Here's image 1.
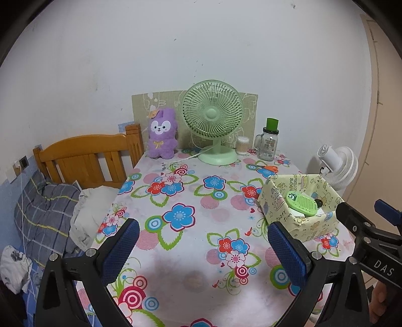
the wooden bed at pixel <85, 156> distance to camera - 69 centimetres
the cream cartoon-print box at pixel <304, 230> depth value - 24 centimetres
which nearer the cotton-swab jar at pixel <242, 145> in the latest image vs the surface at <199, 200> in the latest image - the surface at <199, 200> in the latest image
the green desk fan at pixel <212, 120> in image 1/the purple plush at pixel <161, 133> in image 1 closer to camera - the green desk fan
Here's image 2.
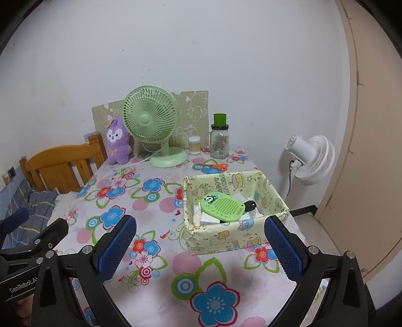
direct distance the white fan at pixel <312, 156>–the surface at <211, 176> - 61 centimetres
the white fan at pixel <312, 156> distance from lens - 63 centimetres
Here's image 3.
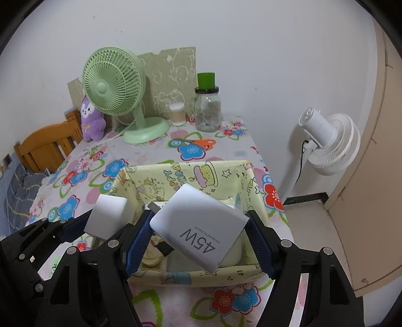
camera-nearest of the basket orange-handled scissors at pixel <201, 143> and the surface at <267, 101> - the basket orange-handled scissors at pixel <201, 143>
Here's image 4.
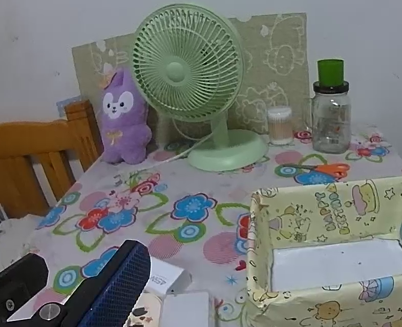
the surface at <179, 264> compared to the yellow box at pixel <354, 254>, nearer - the yellow box at pixel <354, 254>
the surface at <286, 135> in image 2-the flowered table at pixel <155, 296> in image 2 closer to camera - the flowered table at pixel <155, 296> in image 2
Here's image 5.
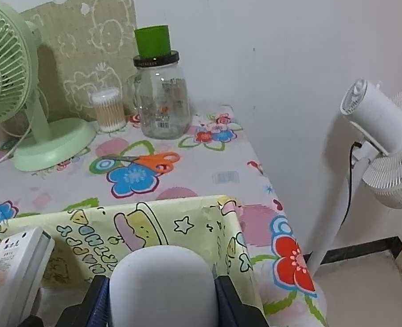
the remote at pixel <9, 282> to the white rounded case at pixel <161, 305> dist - 9 centimetres
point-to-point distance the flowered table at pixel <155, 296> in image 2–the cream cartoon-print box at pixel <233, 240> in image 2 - 18 centimetres
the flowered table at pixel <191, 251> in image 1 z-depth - 30 centimetres
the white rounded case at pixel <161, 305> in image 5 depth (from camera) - 9 centimetres
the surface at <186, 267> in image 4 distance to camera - 40 centimetres
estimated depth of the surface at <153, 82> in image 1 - 58 centimetres
